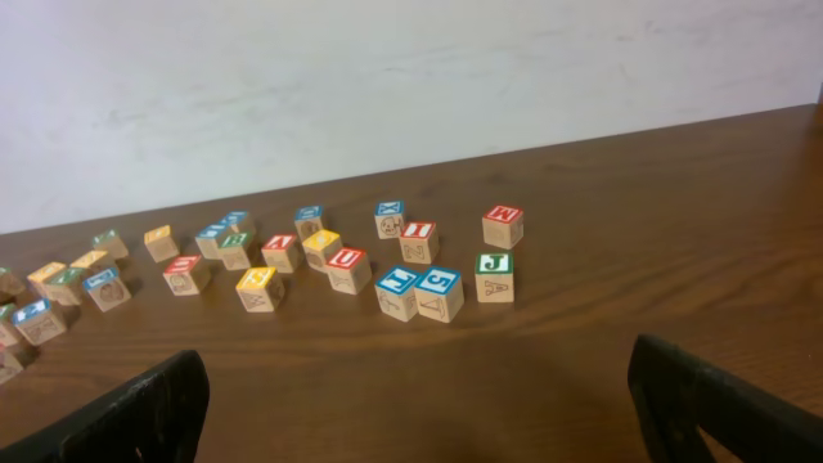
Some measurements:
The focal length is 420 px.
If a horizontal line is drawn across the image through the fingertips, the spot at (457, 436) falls below it.
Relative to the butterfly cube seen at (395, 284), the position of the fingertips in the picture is lower.
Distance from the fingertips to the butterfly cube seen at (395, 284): 0.250 m.
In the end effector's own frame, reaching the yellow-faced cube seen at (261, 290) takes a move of 0.133 m to the left, 0.134 m down and 0.245 m forward.
